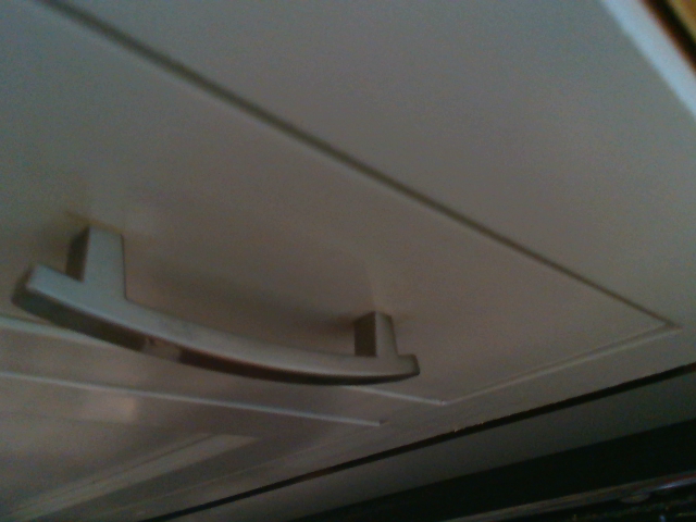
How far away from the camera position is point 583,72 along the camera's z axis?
0.479 ft

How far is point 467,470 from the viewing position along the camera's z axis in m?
0.478

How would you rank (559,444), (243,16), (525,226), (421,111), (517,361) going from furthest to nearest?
(559,444) → (517,361) → (525,226) → (421,111) → (243,16)

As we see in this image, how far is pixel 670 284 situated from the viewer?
250mm

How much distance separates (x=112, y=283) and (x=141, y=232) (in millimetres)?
17

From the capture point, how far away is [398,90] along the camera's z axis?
0.144m

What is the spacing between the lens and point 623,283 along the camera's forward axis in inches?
9.66

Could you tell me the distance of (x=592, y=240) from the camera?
212 millimetres

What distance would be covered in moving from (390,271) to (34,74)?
0.120 meters

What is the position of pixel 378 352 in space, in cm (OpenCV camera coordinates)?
(1.0, 3.5, 23.3)

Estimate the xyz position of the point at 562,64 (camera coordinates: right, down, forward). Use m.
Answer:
(0.046, -0.041, 0.143)

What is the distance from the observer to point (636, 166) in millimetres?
180

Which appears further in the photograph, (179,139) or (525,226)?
(525,226)

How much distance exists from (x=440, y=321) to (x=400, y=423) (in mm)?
157

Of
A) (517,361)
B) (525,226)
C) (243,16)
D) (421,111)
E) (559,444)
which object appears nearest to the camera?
(243,16)

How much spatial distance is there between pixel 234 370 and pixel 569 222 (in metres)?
0.110

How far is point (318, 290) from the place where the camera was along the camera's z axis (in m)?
0.221

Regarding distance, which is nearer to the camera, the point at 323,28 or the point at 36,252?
the point at 323,28

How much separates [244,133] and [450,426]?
1.053 feet

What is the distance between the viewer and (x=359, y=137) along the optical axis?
0.156 m

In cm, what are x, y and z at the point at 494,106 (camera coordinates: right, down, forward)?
(3.3, -3.4, 15.2)

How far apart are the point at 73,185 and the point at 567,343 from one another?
0.729ft

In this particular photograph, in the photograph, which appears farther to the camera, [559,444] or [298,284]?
[559,444]
